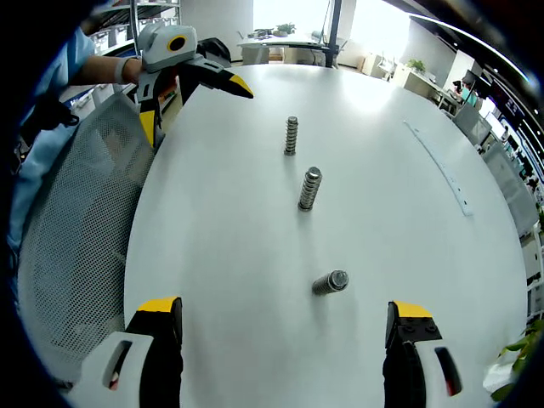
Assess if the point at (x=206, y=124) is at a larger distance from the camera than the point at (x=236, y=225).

yep

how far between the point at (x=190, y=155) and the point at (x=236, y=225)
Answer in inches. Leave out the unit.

5.8

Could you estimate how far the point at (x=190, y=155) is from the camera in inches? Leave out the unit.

9.6

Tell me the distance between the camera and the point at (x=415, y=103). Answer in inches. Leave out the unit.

18.9

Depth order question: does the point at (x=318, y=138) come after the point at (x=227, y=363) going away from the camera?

yep

